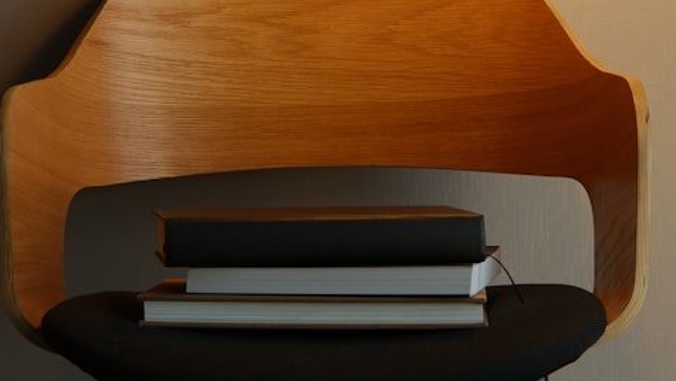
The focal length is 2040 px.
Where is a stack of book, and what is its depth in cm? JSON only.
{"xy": [323, 269], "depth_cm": 169.0}
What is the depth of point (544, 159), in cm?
201.1
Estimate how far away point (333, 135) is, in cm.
207.0
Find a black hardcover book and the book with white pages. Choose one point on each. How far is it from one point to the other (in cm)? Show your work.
Black hardcover book: at (321, 235), depth ~ 169.5 cm
Book with white pages: at (347, 279), depth ~ 168.2 cm
Offset across the image ~ 4.1 cm
Depth offset = 169.5 - 168.2 = 1.3 cm
Straight-line distance = sqrt(offset across the image**2 + depth offset**2) = sqrt(4.1**2 + 1.3**2) = 4.3 cm
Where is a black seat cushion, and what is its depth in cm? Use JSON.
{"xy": [328, 357], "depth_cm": 160.5}
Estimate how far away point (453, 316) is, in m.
1.665
